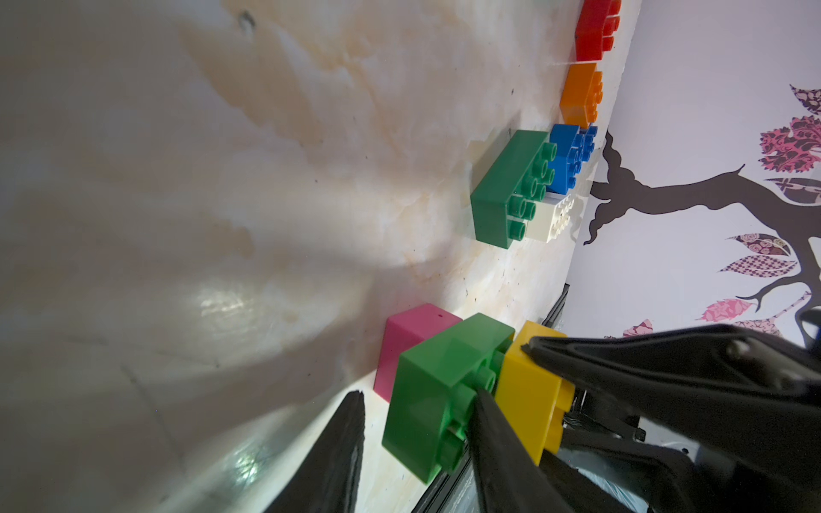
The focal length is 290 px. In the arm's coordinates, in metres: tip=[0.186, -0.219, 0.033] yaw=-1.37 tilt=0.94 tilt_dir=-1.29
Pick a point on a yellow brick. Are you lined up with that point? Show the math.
Yellow brick: at (527, 399)
Spot straight below the gripper: (413, 408)
Error right in the picture: about 0.025 m
Error up in the picture: about 0.001 m
Picture right, in the arm's axes = (cos(yaw), sin(yaw)) = (cos(-1.37), sin(-1.37)) = (0.199, -0.980)
Picture up, in the arm's axes = (-sin(yaw), cos(yaw)) = (0.980, 0.199)
Move = error right * picture right + error up * picture up = 0.025 * (0.199, -0.980) + 0.001 * (0.980, 0.199) = (0.006, -0.024) m
Target = tip + move = (0.186, -0.219) + (0.006, -0.024) = (0.192, -0.243) m
Length of the move = sqrt(0.006^2 + (-0.024)^2) = 0.025 m
Lined up (within 0.02 m)? 0.025 >= 0.02, so no
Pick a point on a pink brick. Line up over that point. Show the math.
Pink brick: at (409, 338)
Spot straight below the gripper: (413, 408)
Error right in the picture: about 0.012 m
Error up in the picture: about 0.014 m
Picture right, in the arm's axes = (cos(yaw), sin(yaw)) = (cos(-1.37), sin(-1.37)) = (0.199, -0.980)
Picture up, in the arm's axes = (-sin(yaw), cos(yaw)) = (0.980, 0.199)
Move = error right * picture right + error up * picture up = 0.012 * (0.199, -0.980) + 0.014 * (0.980, 0.199) = (0.016, -0.009) m
Target = tip + move = (0.186, -0.219) + (0.016, -0.009) = (0.202, -0.228) m
Length of the move = sqrt(0.016^2 + (-0.009)^2) = 0.018 m
Lined up before the move (within 0.02 m)? 0.018 < 0.02, so yes
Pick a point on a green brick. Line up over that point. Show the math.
Green brick: at (425, 399)
Spot straight below the gripper: (413, 408)
Error right in the picture: about -0.004 m
Error up in the picture: about 0.013 m
Picture right, in the arm's axes = (cos(yaw), sin(yaw)) = (cos(-1.37), sin(-1.37)) = (0.199, -0.980)
Picture up, in the arm's axes = (-sin(yaw), cos(yaw)) = (0.980, 0.199)
Move = error right * picture right + error up * picture up = -0.004 * (0.199, -0.980) + 0.013 * (0.980, 0.199) = (0.012, 0.007) m
Target = tip + move = (0.186, -0.219) + (0.012, 0.007) = (0.198, -0.212) m
Length of the move = sqrt(0.012^2 + 0.007^2) = 0.014 m
Lined up before the move (within 0.02 m)? 0.014 < 0.02, so yes
